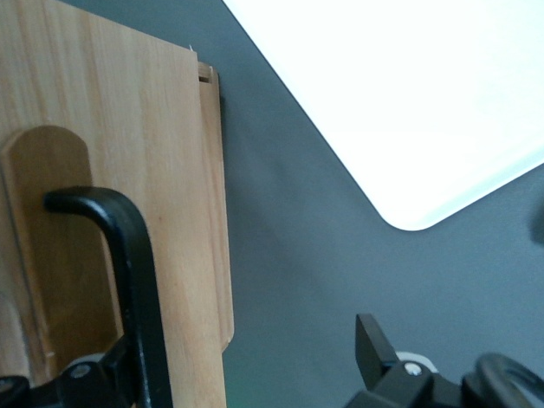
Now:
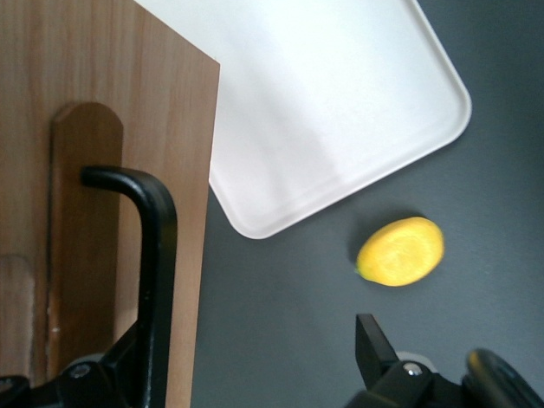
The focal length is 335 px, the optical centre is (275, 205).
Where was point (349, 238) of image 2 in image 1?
[529, 217]
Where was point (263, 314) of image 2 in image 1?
[422, 309]
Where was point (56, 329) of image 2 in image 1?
moved
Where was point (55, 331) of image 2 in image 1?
moved
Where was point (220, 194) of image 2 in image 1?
[362, 185]
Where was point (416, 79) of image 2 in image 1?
out of view
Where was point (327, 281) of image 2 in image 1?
[502, 268]
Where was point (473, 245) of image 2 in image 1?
out of view
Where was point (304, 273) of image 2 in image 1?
[471, 261]
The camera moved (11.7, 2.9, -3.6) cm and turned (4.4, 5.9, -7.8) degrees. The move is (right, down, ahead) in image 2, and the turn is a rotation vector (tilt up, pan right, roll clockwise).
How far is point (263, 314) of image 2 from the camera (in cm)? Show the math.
Same point in image 1: (422, 309)
Lens distortion: small
Without the rotation = (422, 309) rotated by (-4.4, -5.9, 7.8) degrees = (369, 350)
Parallax in x = 369 - 263 = 106 px
Pixels from centre = 369 - 275 = 94 px
Depth = (focal length · move right - pixels from centre · move ahead) / parallax = (335 · 11.7 - 94 · (-3.6)) / 106 = (3919.5 - (-338.4)) / 106 = 4257.9 / 106 = 40.2 cm
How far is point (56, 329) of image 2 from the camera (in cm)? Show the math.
Same point in image 1: it moved, so can't triangulate
Depth by eye ≈ 12.0 cm
